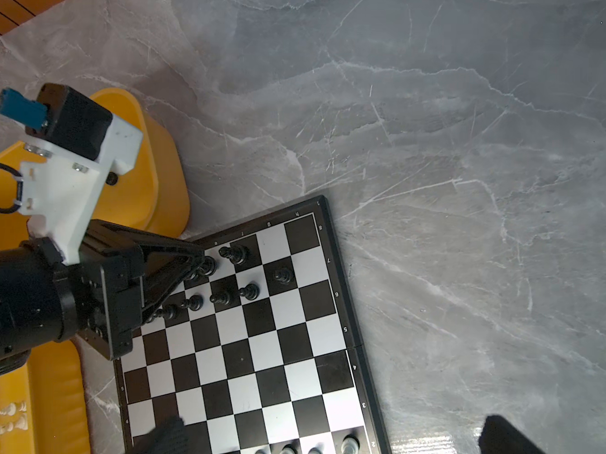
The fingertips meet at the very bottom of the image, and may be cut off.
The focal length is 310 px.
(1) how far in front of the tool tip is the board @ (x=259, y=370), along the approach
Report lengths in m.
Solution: around 0.163 metres
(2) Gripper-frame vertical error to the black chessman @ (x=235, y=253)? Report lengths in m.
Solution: down: 0.049 metres
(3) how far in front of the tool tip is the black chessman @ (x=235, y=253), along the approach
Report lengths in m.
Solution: around 0.217 metres
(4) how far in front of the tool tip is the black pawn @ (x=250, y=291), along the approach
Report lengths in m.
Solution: around 0.195 metres
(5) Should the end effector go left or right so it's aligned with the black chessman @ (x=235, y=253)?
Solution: left
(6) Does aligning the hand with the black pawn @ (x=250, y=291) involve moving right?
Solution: no
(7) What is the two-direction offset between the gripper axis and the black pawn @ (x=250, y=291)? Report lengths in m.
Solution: left: 0.078 metres, then down: 0.077 metres
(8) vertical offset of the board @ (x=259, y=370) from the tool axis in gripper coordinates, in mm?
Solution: down: 144 millimetres
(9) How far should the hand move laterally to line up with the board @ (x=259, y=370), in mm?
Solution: left: 69 millimetres
